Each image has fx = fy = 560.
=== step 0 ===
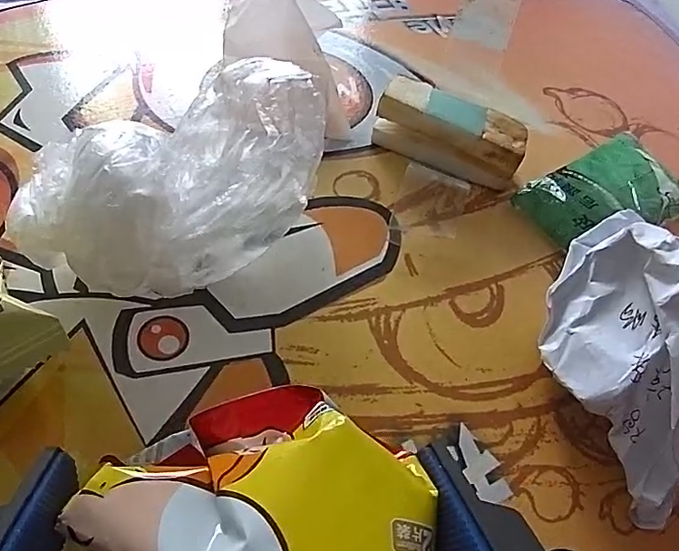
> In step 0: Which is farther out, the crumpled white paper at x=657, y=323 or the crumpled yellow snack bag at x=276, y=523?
The more distant is the crumpled white paper.
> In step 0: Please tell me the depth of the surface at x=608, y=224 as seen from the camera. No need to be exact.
That's 141 mm.
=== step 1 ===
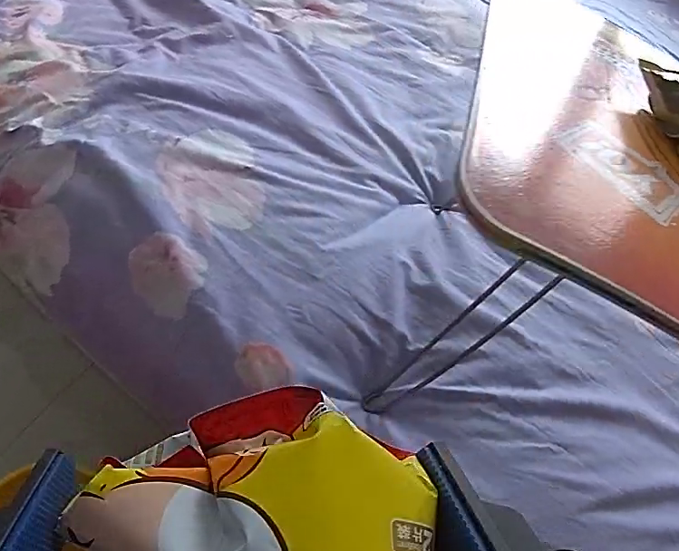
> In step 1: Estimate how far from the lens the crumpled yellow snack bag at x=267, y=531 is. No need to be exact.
That's 81 mm.
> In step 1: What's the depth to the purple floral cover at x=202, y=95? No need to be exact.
Somewhere near 593 mm.
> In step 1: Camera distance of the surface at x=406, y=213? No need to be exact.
The camera is 598 mm from the surface at x=406, y=213.
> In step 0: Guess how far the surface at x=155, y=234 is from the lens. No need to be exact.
Around 120 mm.
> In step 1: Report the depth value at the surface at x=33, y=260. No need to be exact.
Estimated at 501 mm.
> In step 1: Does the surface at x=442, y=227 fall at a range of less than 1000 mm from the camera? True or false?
True
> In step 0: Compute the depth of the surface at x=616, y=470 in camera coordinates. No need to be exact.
Looks like 131 mm.
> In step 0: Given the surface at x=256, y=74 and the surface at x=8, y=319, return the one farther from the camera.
The surface at x=256, y=74 lies farther out.
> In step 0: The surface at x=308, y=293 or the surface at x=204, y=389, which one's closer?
That's the surface at x=204, y=389.
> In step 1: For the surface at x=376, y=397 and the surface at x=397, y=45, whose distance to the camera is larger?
It's the surface at x=397, y=45.
